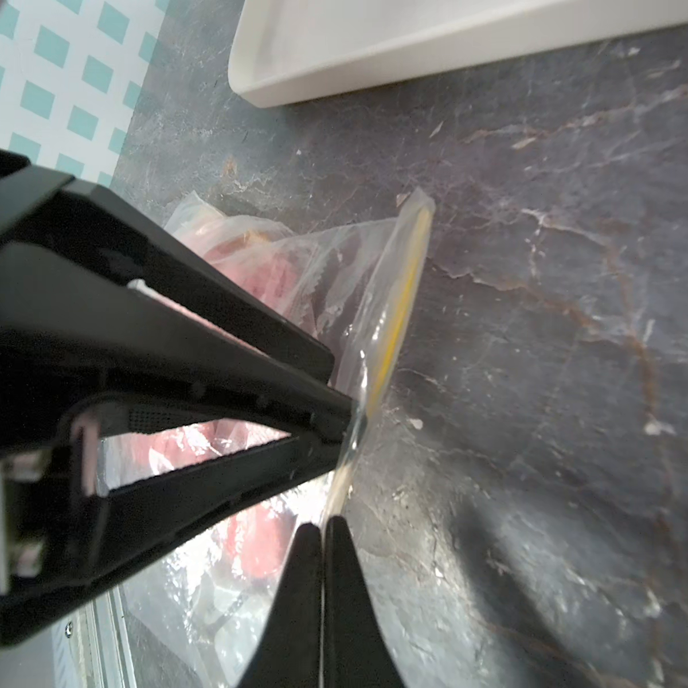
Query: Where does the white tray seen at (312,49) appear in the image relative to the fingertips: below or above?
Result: above
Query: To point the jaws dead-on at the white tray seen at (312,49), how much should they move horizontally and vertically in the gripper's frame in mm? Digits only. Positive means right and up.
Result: -4, +122
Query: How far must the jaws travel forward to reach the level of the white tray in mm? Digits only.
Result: 180
